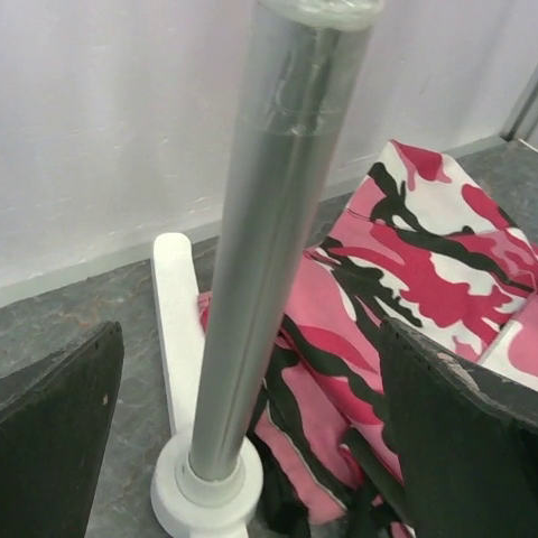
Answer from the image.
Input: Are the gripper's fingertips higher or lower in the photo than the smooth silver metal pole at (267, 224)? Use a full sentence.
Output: In the photo, the gripper's fingertips appear lower than the smooth silver metal pole at (267, 224).
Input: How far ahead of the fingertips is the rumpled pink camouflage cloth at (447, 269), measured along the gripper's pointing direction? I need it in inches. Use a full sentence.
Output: To be level with the rumpled pink camouflage cloth at (447, 269), the gripper must still advance 6.1 inches.
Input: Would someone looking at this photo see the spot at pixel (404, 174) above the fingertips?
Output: Yes.
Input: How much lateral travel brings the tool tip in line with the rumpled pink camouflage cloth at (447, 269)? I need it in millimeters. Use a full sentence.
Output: Laterally, the rumpled pink camouflage cloth at (447, 269) lies away from the gripper tips by 149 millimeters right.
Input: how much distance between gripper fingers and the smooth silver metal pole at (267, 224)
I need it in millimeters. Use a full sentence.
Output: The smooth silver metal pole at (267, 224) is located 44 millimeters from the end effector's fingertips.
